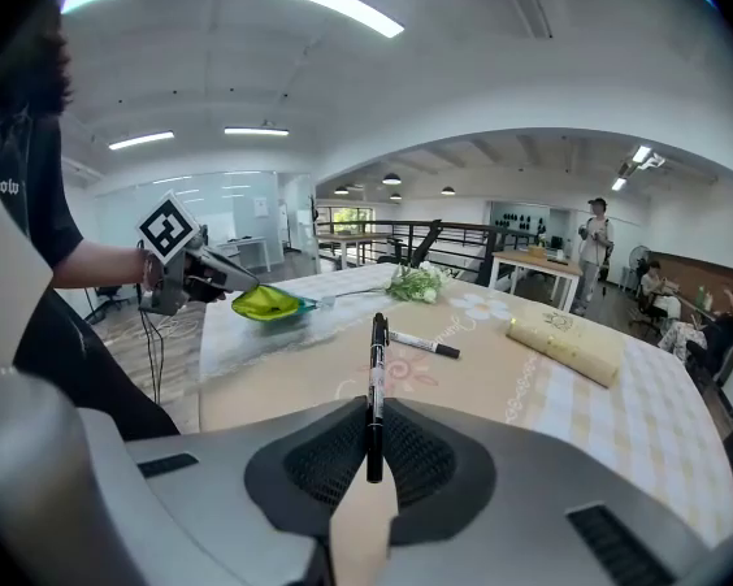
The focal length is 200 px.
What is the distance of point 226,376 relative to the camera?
0.813 ft

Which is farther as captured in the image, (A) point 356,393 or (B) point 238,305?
(B) point 238,305

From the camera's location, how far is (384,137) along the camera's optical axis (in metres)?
2.963

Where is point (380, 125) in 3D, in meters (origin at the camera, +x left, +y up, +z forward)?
(-0.215, 3.018, 2.929)

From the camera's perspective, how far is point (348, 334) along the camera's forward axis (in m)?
0.365

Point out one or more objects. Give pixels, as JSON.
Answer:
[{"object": "black pen", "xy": [374, 355]}]

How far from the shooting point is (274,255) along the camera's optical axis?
15.190 feet

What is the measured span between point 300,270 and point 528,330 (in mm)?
4268

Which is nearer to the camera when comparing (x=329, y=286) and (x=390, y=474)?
(x=390, y=474)

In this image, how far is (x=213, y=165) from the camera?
3253 millimetres

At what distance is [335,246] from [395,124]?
2994mm

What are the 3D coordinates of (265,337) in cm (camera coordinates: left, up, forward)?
(19.6, -8.4, 35.2)

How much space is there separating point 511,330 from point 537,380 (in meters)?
0.123

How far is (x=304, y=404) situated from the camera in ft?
0.698

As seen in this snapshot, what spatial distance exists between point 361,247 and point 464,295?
12.395ft

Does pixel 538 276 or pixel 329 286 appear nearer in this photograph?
pixel 329 286

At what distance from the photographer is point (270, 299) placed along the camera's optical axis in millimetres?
323

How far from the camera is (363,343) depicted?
33.7 centimetres
